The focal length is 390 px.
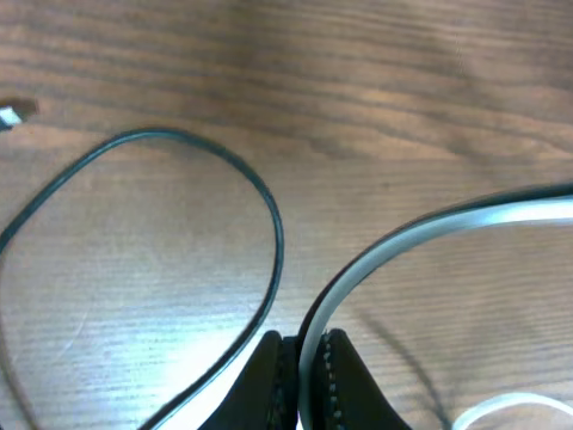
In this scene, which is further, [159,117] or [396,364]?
[396,364]

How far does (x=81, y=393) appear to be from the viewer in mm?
206

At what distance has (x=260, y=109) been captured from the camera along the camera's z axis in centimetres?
22.7

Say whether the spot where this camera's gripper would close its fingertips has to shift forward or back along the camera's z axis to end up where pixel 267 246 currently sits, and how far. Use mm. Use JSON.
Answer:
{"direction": "forward", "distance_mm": 131}

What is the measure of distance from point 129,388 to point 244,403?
178mm

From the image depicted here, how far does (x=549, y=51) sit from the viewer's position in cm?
26.8

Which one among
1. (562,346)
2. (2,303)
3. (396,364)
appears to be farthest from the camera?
(562,346)

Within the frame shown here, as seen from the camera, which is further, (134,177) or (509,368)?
(509,368)

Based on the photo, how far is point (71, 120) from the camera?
0.21 meters

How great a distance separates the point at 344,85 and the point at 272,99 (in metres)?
0.05

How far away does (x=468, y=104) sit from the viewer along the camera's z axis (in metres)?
0.25

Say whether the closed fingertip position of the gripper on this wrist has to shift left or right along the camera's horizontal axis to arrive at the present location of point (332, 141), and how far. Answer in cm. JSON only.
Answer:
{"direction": "right", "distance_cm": 2.4}

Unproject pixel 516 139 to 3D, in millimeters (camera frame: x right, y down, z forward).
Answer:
(160, -53, 261)

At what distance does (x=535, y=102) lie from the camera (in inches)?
10.42

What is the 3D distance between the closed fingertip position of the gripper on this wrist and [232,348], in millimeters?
137

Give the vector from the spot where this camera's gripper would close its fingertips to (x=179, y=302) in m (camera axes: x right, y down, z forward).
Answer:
(-0.062, 0.014, 0.121)

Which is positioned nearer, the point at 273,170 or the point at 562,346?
the point at 273,170

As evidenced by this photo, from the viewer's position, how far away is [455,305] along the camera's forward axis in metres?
0.25

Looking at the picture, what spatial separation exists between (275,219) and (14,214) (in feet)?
0.44

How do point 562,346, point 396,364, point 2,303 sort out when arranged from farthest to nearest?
point 562,346 → point 396,364 → point 2,303

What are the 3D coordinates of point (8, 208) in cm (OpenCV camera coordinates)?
(-14.0, -0.3, 20.1)

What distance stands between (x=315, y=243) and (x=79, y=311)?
13.2 cm

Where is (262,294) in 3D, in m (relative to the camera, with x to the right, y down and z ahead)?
(-0.014, 0.046, 0.225)

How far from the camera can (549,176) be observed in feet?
0.87

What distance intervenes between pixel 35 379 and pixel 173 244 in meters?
0.10

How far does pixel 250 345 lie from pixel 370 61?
18.7 centimetres

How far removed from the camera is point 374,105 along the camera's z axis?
9.47 inches
